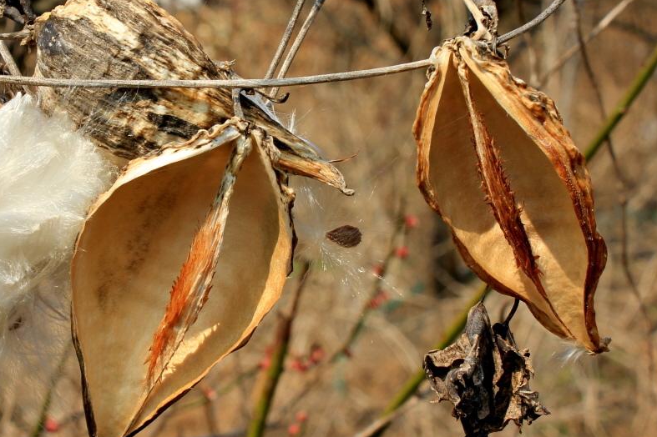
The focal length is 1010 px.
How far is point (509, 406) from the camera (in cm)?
20.9
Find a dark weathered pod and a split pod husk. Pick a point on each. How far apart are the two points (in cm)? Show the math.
Dark weathered pod: at (149, 57), depth ≈ 20.6 cm
Split pod husk: at (176, 275), depth ≈ 21.0 cm
Gap across the image ≈ 4.5 cm
Depth gap = 21.0 − 20.6 = 0.4 cm
Straight-line distance = √(gap across the image² + depth gap²) = √(4.5² + 0.4²) = 4.5 cm
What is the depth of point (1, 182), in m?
0.217
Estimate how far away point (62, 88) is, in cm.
20.9
